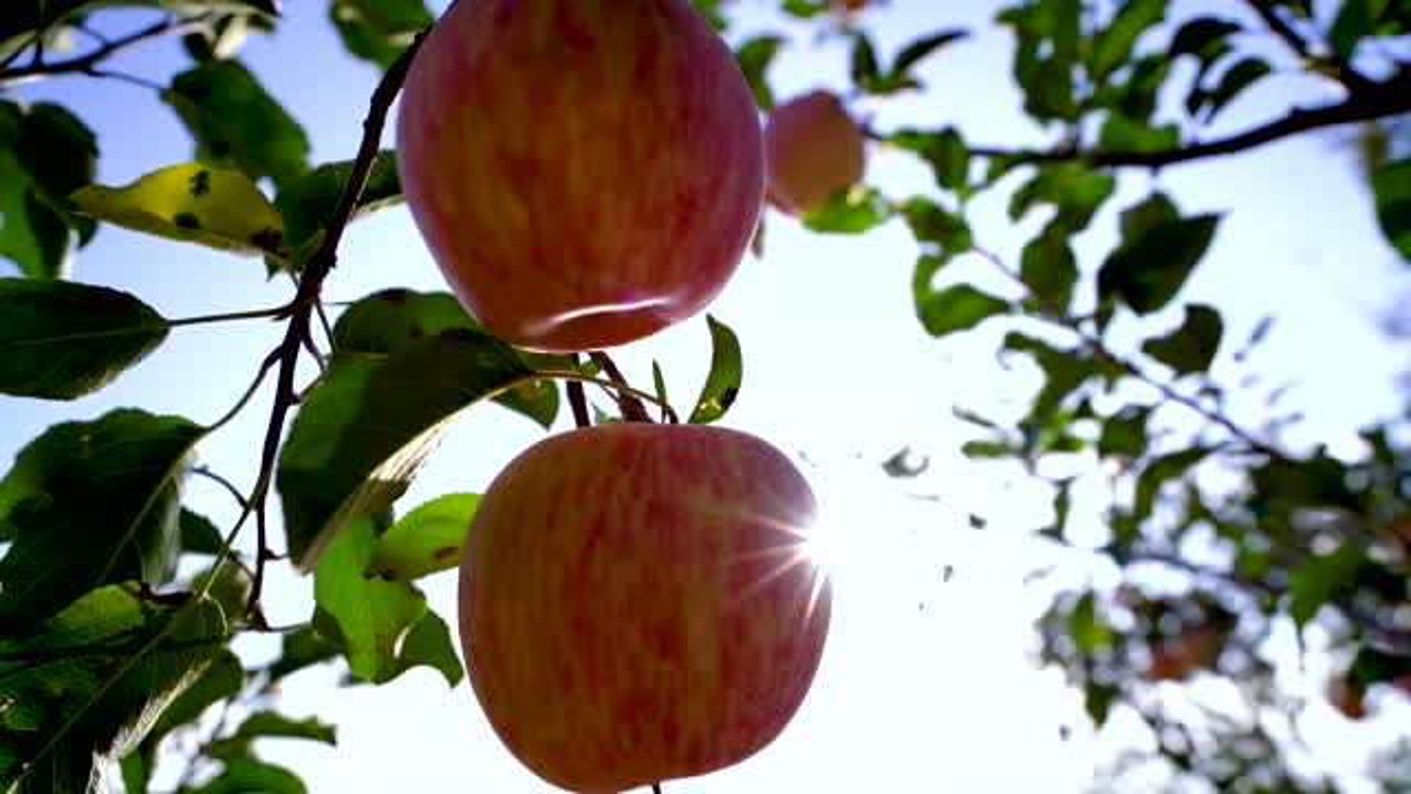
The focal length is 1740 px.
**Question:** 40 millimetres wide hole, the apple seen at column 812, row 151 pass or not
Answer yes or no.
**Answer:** no

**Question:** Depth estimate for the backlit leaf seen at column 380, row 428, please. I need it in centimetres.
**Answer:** about 37.0 centimetres

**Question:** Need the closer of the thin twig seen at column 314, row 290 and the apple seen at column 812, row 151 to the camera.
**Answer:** the thin twig

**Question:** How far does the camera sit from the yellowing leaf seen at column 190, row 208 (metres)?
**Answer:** about 0.453 metres

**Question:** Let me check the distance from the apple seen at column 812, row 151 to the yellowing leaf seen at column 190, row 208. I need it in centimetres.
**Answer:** about 48.8 centimetres

